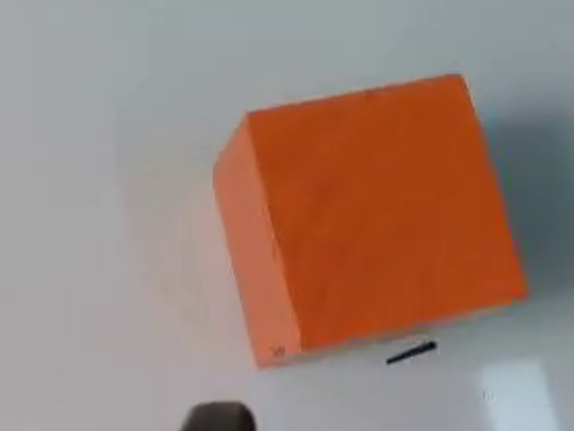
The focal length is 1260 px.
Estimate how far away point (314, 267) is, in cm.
25.2
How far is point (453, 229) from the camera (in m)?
0.261
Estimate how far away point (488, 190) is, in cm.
26.5
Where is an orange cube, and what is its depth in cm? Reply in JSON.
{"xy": [362, 209], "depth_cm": 25.8}
